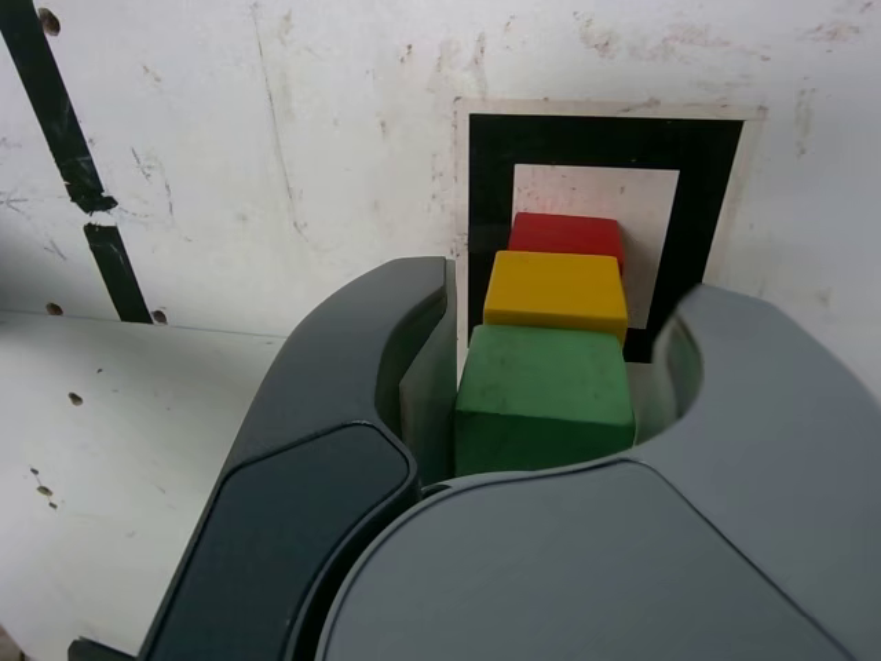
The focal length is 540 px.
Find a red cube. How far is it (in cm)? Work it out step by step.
Location: (540, 233)
Endpoints: (513, 225), (622, 246)
Apparent size = sqrt((622 - 513)^2 + (246 - 225)^2) = 111 px
Real size ≈ 4.1 cm
Depth = focal length * real size / apparent size = 540 * 4.1 / 111 = 19.9 cm
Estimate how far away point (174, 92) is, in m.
0.216
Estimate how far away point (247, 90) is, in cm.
21.0
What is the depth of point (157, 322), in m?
0.285
